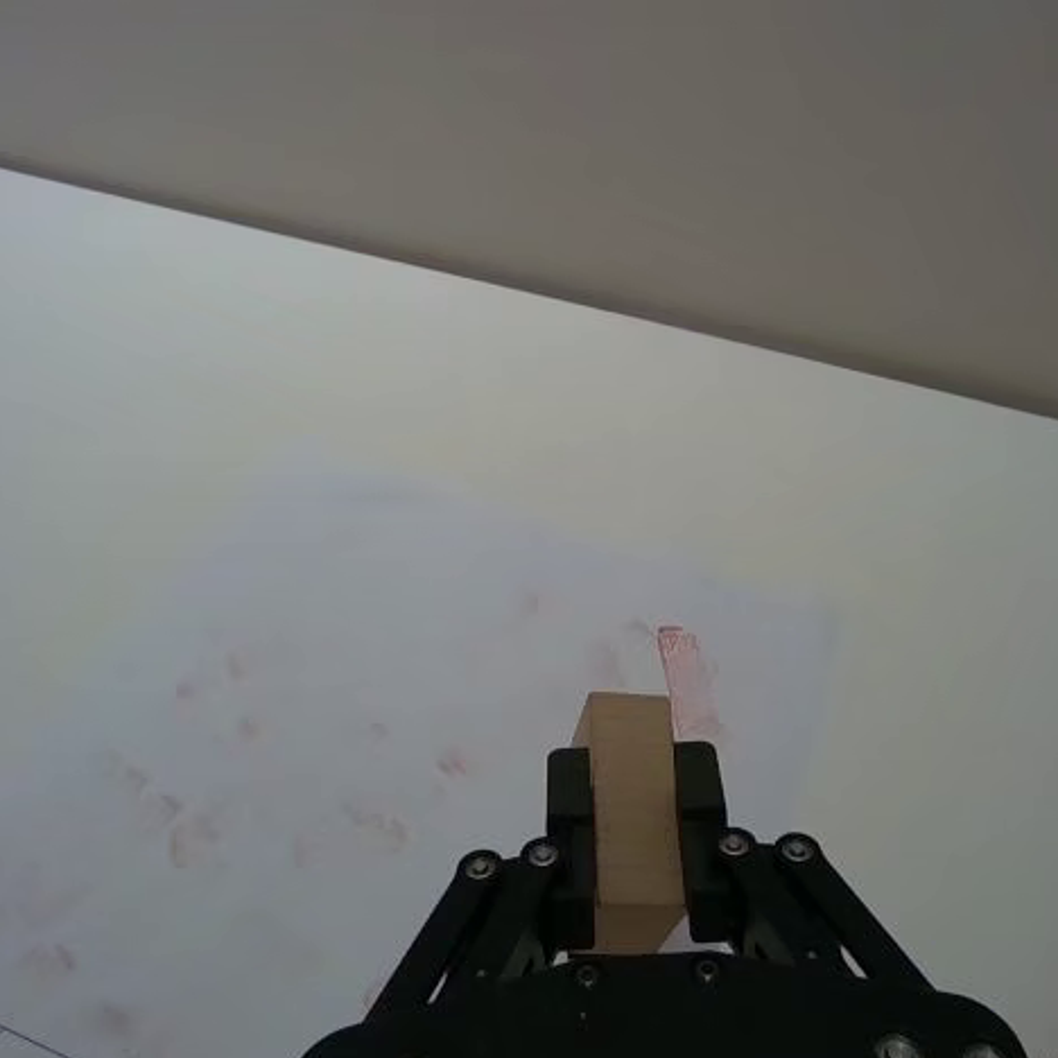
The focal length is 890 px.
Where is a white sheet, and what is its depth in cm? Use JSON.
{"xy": [405, 658], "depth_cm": 30.6}
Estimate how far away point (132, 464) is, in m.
0.36
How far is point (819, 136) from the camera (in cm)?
34.8
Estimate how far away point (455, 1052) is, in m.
0.12
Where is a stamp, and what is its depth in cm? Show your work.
Pixel: (627, 812)
Opposite edges: (594, 823), (678, 817)
Size in the image = √((678 − 594)² + (823 − 817)²) = 84 px
Real size ≈ 1.7 cm
Distance from the camera = focal length × real size / size in the image = 890 × 1.7 / 84 = 18.0 cm
